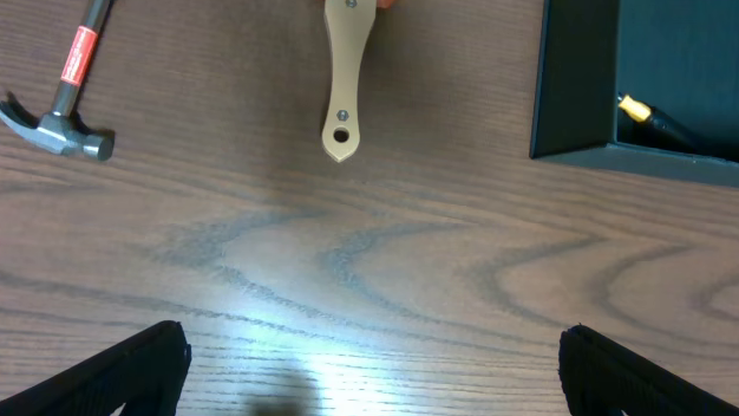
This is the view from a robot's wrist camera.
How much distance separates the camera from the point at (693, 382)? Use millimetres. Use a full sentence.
From the viewpoint of this photo, the point at (693, 382) is 309 mm away.
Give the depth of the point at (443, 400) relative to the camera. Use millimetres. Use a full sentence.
The point at (443, 400) lies at roughly 278 mm from the camera.
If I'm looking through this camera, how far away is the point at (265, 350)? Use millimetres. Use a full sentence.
In camera coordinates, the point at (265, 350) has a depth of 260 mm.
